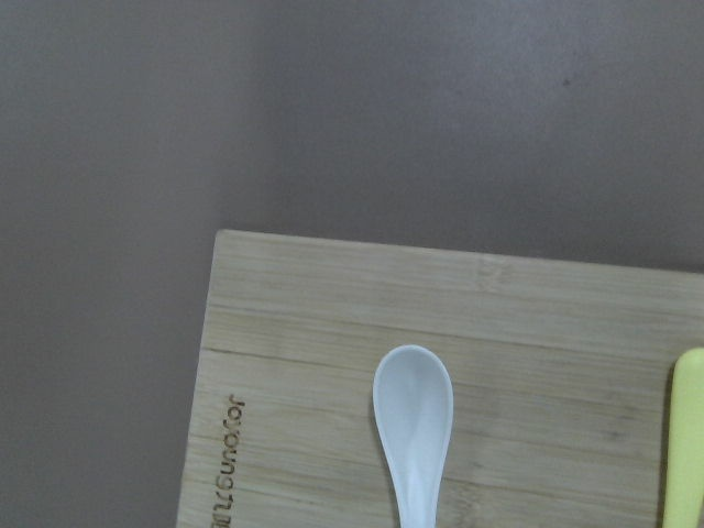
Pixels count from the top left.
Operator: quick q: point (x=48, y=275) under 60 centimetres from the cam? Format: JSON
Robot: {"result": true}
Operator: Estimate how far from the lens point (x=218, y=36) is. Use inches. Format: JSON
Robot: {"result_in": 11.7}
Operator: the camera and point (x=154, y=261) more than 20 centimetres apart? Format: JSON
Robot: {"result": true}
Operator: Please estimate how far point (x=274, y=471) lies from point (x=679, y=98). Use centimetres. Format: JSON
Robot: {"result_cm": 27.7}
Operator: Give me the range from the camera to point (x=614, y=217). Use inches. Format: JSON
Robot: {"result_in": 10.0}
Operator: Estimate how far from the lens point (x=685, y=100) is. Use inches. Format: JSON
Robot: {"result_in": 10.0}
